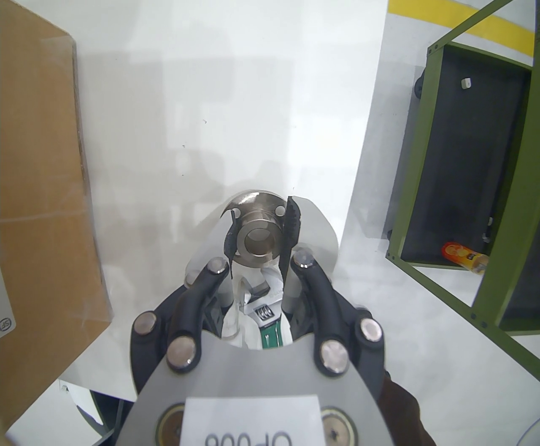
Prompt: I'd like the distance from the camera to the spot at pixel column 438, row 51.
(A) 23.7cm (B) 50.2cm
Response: B

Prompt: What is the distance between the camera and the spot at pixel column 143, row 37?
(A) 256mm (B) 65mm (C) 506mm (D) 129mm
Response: D

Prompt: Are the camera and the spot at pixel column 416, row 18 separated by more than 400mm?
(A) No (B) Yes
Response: B

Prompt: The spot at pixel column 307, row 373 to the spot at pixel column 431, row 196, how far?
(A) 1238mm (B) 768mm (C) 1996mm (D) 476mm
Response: B

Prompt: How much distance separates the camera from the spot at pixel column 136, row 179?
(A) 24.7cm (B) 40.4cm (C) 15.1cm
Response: C

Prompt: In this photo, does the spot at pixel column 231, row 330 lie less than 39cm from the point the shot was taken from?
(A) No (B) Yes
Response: B

